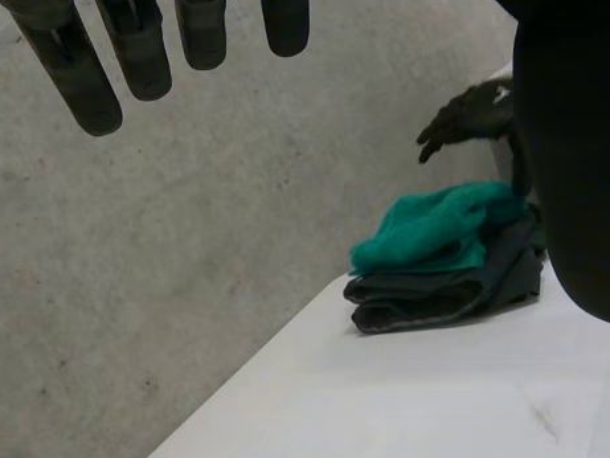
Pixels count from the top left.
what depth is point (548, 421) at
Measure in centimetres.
About 38.1 centimetres from the camera.
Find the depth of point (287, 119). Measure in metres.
1.033 metres from the camera.
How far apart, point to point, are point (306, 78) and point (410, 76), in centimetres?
Close to 43.4 centimetres.
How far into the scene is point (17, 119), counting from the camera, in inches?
It's about 26.4 inches away.
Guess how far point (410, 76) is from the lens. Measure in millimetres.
Close to 1416 millimetres.
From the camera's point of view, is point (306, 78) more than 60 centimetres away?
Yep.
